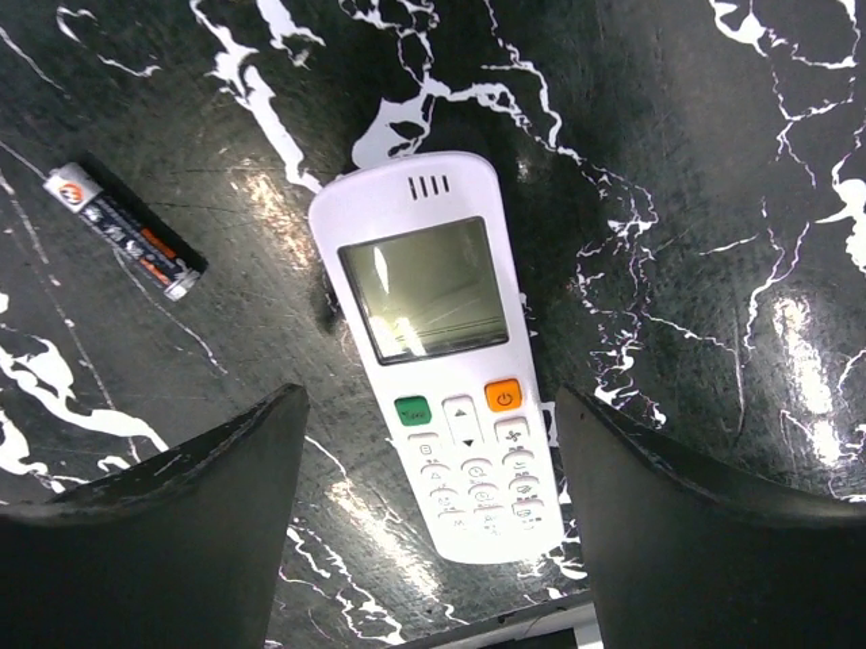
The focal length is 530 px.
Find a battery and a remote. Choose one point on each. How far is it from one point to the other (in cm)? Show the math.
Battery: pixel (71, 185), depth ≈ 13.3 cm
Remote: pixel (410, 233), depth ≈ 12.6 cm
Gap in the image plane ≈ 8.8 cm
Depth gap = 13.3 - 12.6 = 0.7 cm
Distance = √(gap in the image plane² + depth gap²) = √(8.8² + 0.7²) = 8.8 cm
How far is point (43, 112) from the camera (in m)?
0.132
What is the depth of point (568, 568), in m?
0.229
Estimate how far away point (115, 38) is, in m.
0.123
